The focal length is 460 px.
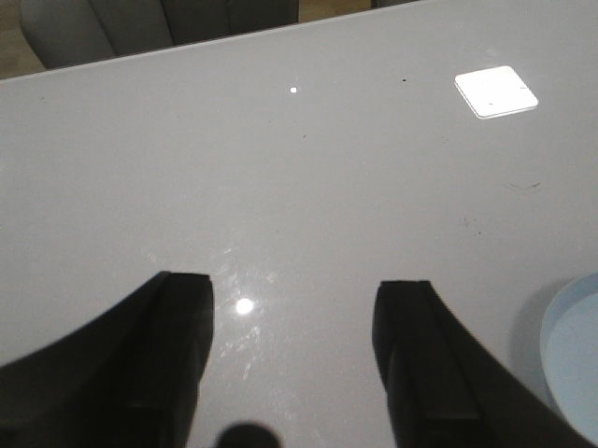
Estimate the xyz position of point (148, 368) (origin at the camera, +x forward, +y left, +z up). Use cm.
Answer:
(8.4, 2.8, -3.0)

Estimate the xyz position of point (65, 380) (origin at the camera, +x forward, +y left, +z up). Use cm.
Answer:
(7.0, 3.5, -2.7)

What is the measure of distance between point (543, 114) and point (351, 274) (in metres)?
0.322

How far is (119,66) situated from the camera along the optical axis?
687mm

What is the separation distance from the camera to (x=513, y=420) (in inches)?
2.73

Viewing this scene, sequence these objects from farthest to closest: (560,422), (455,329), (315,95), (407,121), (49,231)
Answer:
(315,95) > (407,121) > (49,231) > (455,329) > (560,422)

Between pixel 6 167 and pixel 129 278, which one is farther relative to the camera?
pixel 6 167

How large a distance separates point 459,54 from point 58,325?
59.1cm

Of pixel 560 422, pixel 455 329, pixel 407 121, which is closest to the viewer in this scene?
pixel 560 422

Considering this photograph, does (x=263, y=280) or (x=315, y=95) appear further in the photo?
(x=315, y=95)

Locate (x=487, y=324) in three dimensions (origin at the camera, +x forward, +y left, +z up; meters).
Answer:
(0.394, -0.160, -0.103)

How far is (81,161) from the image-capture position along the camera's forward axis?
563 millimetres

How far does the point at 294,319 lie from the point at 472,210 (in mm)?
215

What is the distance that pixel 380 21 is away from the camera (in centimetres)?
71.6

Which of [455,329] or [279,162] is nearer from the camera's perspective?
[455,329]

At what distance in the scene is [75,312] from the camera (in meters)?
0.433

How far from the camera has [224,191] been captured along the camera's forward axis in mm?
515

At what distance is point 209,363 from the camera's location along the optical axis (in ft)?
1.286

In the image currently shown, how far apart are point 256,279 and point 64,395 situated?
0.377m

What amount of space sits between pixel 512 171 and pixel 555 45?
264 mm

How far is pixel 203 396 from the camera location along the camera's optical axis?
375 mm

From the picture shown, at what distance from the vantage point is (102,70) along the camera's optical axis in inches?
26.90

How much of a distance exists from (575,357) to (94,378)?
40.0cm
